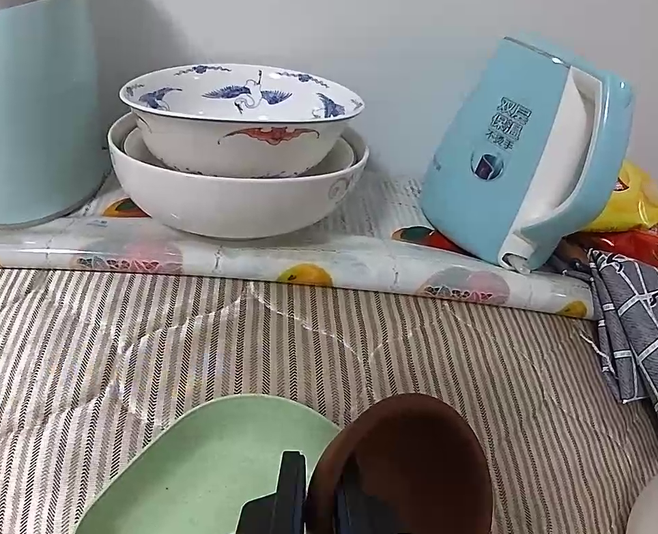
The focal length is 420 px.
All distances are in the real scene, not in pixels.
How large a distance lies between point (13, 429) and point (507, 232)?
1.247 ft

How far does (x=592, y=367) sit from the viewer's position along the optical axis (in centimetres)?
31.4

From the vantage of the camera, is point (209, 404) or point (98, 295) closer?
point (209, 404)

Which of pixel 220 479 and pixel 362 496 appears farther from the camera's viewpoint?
pixel 220 479

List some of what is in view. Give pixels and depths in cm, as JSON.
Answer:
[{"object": "light green plate", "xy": [201, 531], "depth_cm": 15.1}, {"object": "fruit-print mat", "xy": [221, 256], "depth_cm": 27.2}, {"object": "tilted blue kettle", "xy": [520, 156], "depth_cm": 30.4}, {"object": "light blue thermos jug", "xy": [29, 82], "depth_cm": 21.9}, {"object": "dark brown bowl", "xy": [418, 477], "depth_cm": 11.9}]

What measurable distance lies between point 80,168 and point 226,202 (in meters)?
0.159

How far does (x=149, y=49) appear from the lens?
33.7 centimetres

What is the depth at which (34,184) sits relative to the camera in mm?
265

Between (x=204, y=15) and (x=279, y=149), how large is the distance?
200 mm

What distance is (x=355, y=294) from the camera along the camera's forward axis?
0.989 feet

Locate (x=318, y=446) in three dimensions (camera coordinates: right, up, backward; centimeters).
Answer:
(-0.4, -7.4, -16.4)

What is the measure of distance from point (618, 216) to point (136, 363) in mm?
481

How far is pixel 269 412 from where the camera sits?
0.567ft

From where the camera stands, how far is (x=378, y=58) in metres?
0.381

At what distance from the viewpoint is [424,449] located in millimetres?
121

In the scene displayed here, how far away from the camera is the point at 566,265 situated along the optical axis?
39.0 cm

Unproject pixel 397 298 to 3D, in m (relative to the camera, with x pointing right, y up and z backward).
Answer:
(0.051, -0.023, -0.309)

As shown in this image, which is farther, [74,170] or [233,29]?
[233,29]
